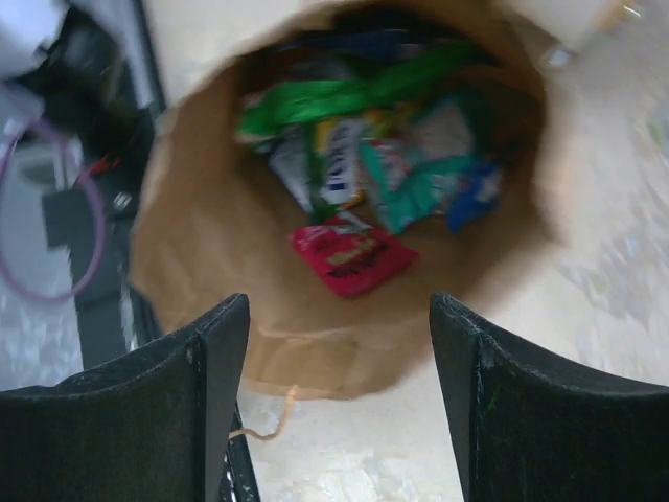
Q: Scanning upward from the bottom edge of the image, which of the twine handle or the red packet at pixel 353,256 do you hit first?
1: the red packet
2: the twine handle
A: 2
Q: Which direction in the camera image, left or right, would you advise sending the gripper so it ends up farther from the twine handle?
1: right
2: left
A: 1
